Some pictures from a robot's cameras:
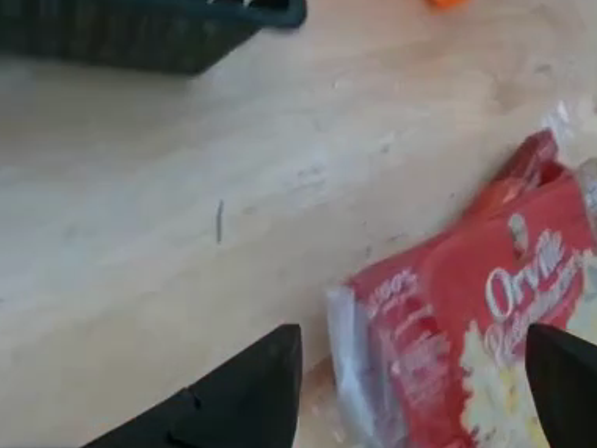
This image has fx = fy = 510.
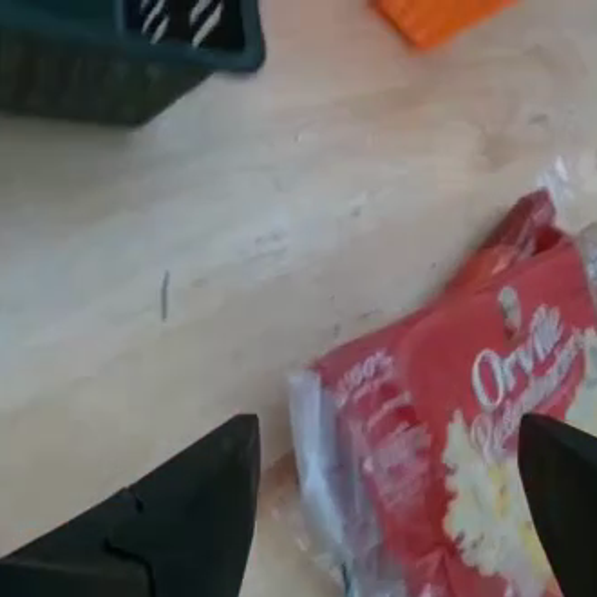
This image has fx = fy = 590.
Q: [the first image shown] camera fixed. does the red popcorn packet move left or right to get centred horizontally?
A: left
